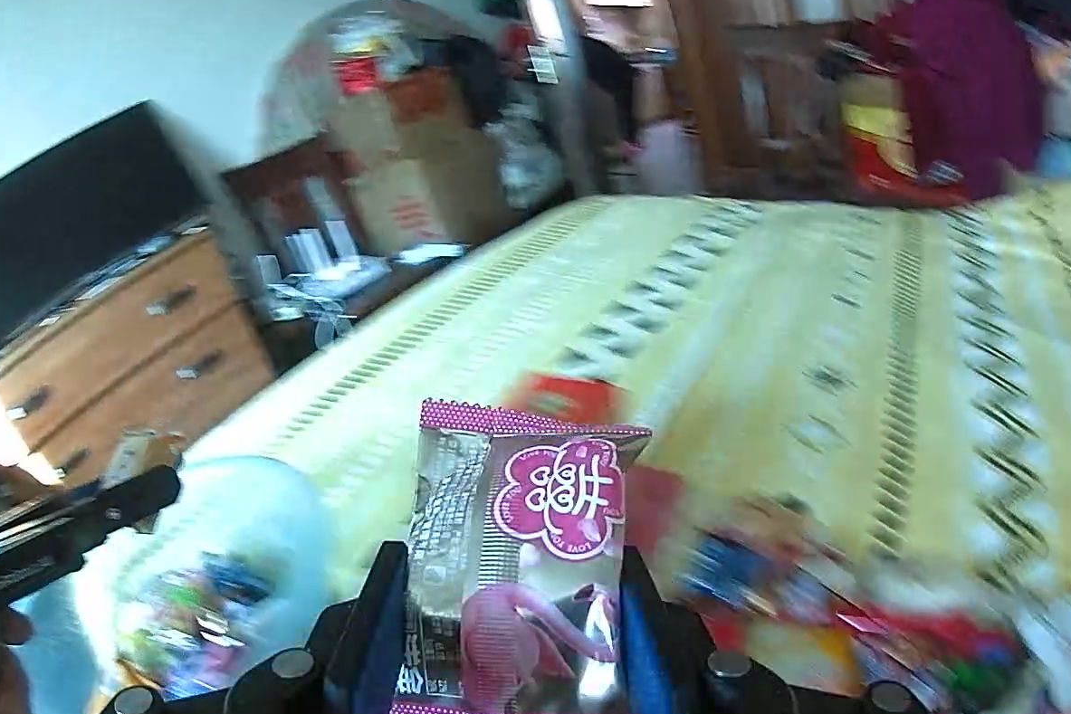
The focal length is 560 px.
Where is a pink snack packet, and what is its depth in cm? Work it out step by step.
Position in the image: (520, 511)
Edge pixels: (409, 571), (617, 592)
Size in the image = sqrt((617 - 409)**2 + (592 - 571)**2) = 209 px
Actual size ~ 4.3 cm
Distance from the camera = focal length * actual size / size in the image = 560 * 4.3 / 209 = 11.5 cm
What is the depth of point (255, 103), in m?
1.528
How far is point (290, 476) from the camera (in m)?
0.450
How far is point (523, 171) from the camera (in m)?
1.961
